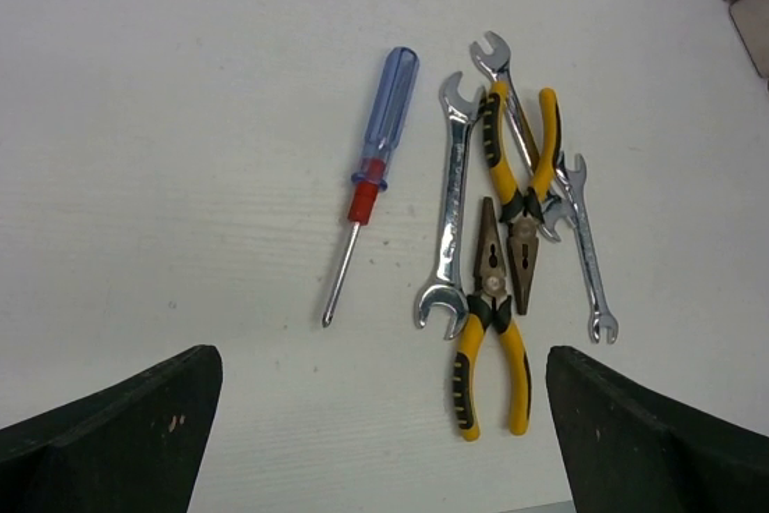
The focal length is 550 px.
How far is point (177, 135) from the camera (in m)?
0.307
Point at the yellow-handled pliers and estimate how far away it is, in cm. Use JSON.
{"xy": [491, 303], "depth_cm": 37.2}
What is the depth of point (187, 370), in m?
0.128
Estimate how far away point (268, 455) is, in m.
0.322
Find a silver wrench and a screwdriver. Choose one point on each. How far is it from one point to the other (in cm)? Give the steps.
Silver wrench: pixel (442, 290), depth ≈ 36.5 cm
Screwdriver: pixel (401, 66), depth ≈ 34.7 cm
Difference in the image plane ≈ 14.6 cm
Depth difference = 36.5 − 34.7 = 1.8 cm
Distance = √(difference in the image plane² + depth difference²) = √(14.6² + 1.8²) = 14.7 cm
